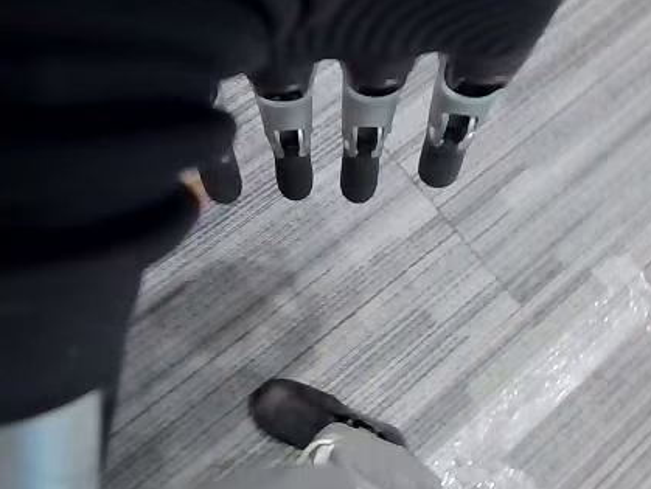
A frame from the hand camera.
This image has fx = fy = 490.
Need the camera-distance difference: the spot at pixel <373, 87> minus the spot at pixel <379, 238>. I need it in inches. -17.1 inches
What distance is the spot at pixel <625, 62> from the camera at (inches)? 25.2 inches
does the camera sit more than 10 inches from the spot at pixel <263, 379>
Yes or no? yes
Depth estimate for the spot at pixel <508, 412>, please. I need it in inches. 21.2 inches
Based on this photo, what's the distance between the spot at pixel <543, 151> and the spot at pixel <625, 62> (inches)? 6.4 inches
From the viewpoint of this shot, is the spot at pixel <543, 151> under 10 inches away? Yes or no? no
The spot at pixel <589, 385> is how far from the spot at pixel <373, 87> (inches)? 21.8 inches
